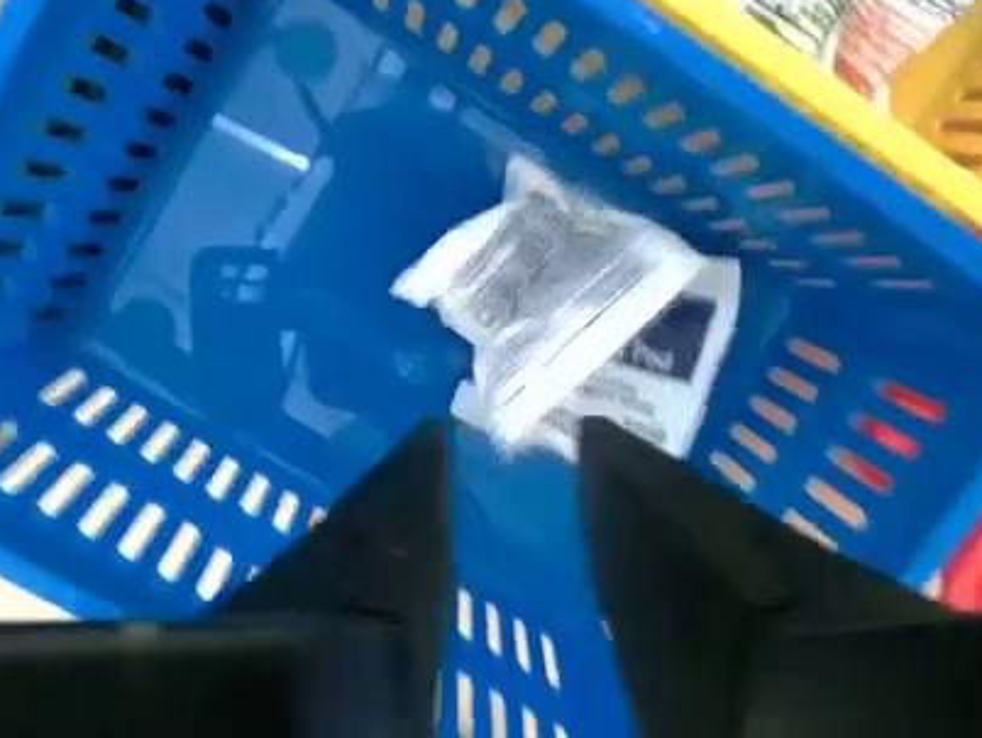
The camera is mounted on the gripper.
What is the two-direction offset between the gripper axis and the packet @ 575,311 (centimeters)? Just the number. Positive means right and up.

1.6, 0.5

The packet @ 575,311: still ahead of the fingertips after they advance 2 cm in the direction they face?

Yes

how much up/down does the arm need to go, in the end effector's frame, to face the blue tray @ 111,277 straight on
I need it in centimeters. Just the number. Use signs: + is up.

0.8

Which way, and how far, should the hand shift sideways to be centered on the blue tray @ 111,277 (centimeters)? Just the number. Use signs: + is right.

-7.3

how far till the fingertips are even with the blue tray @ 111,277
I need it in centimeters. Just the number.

5.0

